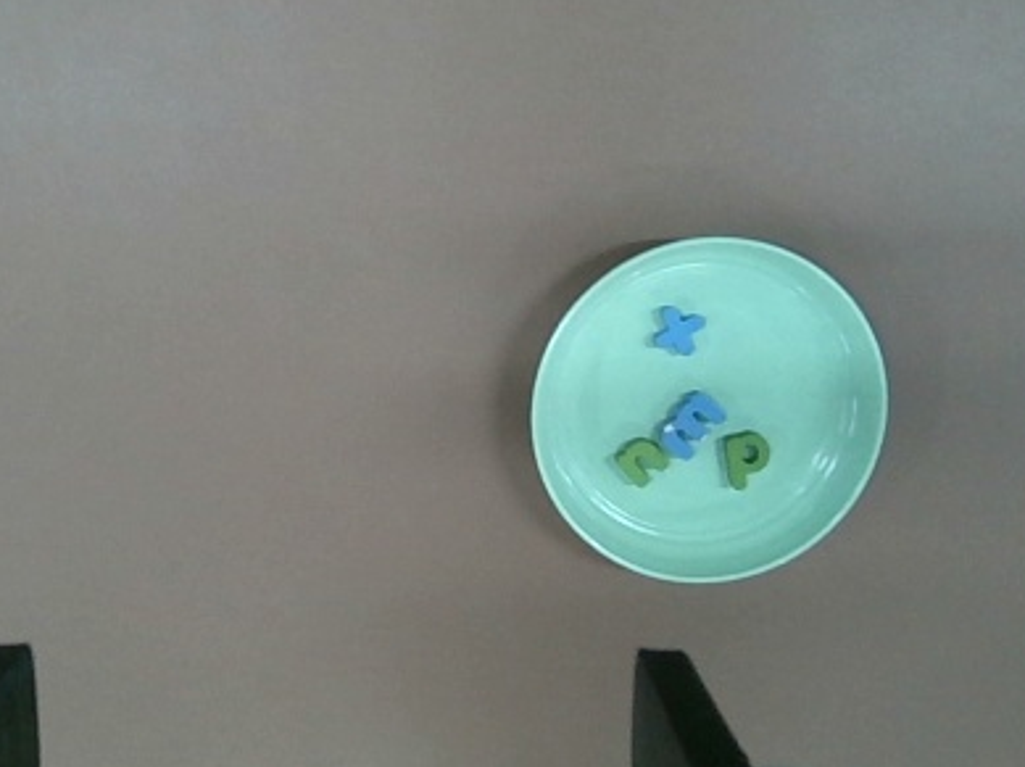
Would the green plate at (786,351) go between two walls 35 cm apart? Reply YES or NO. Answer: YES
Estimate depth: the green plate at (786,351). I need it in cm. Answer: 59
